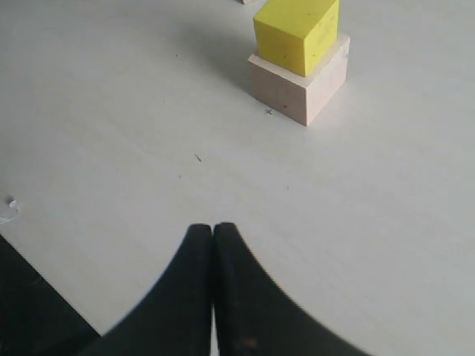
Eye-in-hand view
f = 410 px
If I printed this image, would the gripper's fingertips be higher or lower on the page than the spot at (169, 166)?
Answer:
lower
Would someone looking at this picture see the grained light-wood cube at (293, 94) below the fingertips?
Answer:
no
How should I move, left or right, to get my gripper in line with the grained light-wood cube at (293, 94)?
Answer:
right
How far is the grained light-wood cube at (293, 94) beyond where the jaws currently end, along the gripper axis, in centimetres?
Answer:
34.2
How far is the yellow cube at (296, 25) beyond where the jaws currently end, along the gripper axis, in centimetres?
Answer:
30.2
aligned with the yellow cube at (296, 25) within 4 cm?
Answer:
no
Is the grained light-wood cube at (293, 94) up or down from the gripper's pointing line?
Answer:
down
